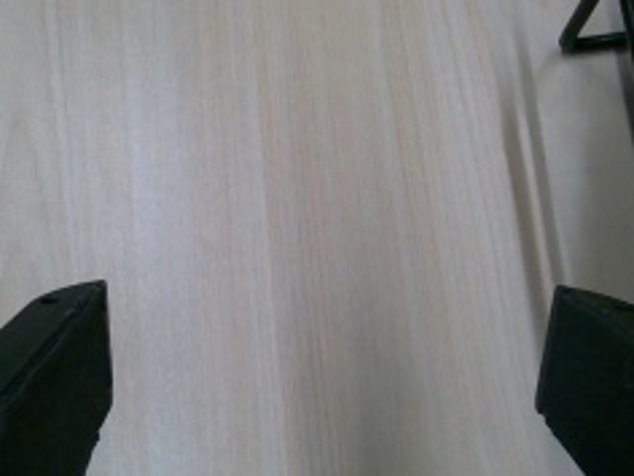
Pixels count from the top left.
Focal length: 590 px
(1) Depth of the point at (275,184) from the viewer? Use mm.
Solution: 177
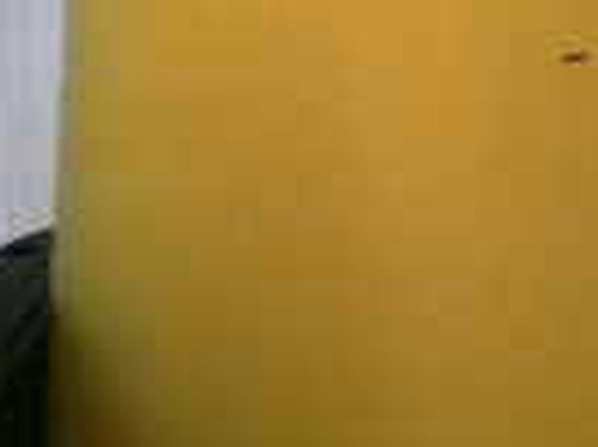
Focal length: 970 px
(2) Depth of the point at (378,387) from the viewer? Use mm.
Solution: 74
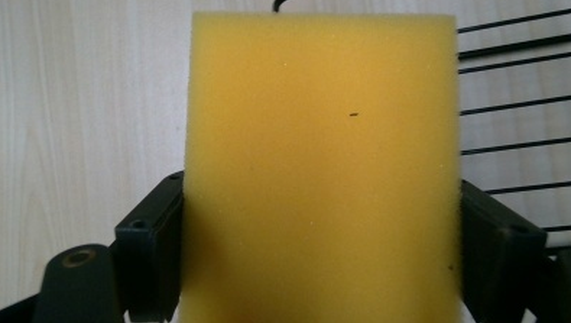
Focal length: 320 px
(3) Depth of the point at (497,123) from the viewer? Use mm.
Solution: 167
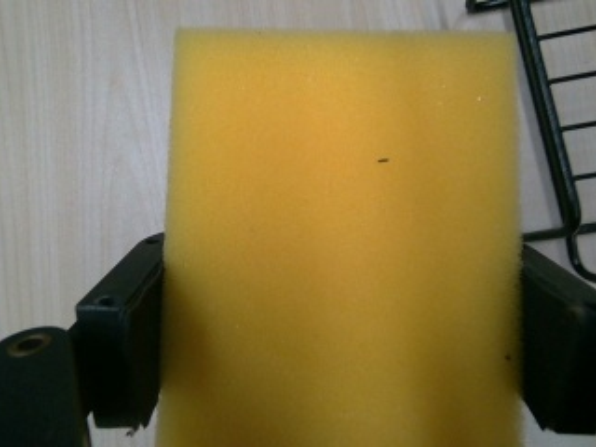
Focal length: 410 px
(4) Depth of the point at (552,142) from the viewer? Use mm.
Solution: 175
